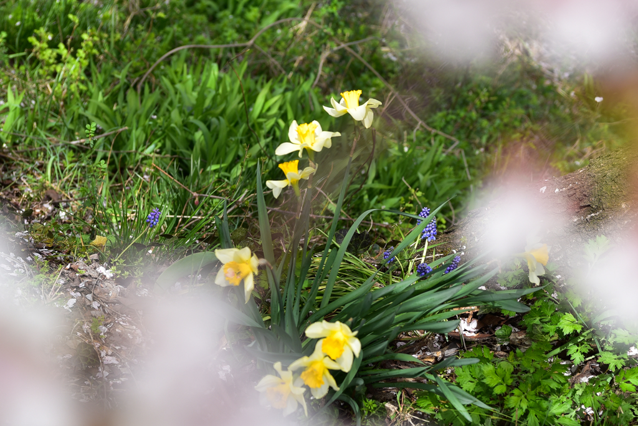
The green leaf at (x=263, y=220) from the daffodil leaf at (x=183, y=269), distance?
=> 190 millimeters.
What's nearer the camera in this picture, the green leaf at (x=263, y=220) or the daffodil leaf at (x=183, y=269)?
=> The green leaf.
